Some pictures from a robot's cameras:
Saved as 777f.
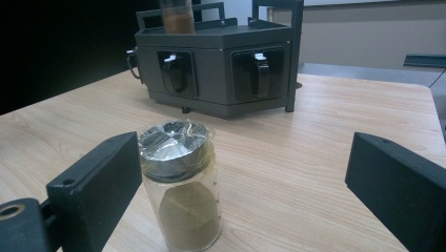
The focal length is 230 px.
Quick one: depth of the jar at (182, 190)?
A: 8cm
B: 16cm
B: 16cm
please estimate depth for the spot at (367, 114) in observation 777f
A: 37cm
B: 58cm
A: 37cm
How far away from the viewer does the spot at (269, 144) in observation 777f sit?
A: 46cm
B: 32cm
B: 32cm
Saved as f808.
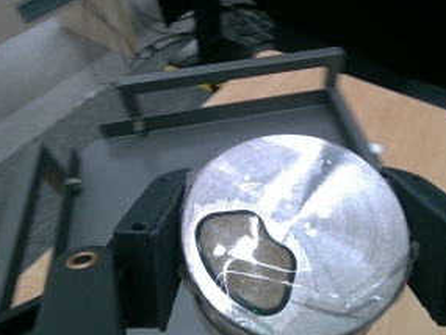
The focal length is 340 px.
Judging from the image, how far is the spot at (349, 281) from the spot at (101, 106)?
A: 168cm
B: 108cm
A: 168cm
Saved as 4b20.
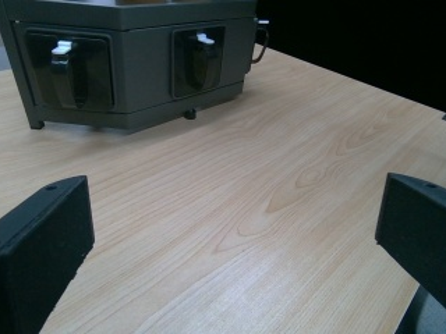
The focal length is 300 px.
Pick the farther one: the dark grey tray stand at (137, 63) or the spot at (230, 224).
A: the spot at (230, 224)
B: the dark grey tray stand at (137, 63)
B: the dark grey tray stand at (137, 63)
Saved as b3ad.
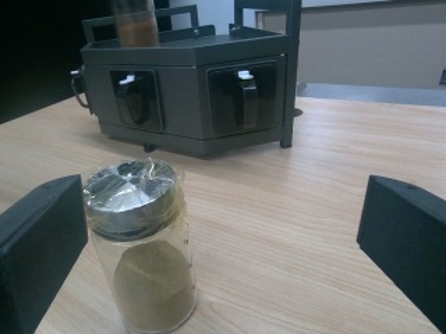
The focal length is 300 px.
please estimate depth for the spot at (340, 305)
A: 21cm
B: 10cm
A: 21cm
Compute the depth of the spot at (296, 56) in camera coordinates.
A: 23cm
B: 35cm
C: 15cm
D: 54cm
B: 35cm
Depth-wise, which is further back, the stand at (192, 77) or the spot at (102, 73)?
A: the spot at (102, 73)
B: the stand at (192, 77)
A: the spot at (102, 73)
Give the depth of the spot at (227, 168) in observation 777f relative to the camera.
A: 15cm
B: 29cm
B: 29cm
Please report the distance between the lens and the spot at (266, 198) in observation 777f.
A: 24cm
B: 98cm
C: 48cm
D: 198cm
A: 24cm
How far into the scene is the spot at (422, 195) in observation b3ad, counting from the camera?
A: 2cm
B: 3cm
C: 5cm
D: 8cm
D: 8cm
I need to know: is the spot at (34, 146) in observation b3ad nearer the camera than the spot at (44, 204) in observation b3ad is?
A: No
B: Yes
A: No
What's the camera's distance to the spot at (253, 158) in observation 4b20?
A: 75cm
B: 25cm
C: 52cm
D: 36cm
D: 36cm
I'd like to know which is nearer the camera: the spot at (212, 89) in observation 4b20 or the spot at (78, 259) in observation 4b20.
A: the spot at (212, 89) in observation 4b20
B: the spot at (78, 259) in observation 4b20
B: the spot at (78, 259) in observation 4b20
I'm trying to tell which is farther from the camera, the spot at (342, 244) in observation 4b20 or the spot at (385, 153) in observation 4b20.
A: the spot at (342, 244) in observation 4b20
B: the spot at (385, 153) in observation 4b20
B: the spot at (385, 153) in observation 4b20
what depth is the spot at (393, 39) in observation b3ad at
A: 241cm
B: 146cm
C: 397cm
B: 146cm
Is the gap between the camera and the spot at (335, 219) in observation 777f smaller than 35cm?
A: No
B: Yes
B: Yes
